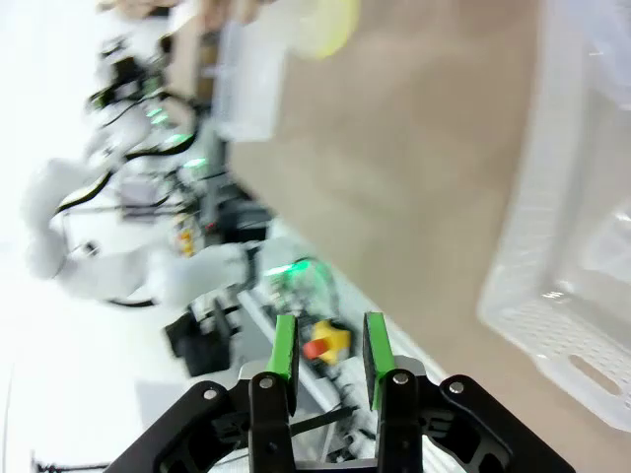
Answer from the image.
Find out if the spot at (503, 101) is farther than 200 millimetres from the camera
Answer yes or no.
Yes

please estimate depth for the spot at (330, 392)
The depth is 83 centimetres.

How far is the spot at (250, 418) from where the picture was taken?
Approximately 10 centimetres.

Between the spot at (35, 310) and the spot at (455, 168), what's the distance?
About 367 centimetres.

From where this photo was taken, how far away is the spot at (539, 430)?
Maybe 27 centimetres.

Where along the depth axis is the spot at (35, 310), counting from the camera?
I'd estimate 256 centimetres.

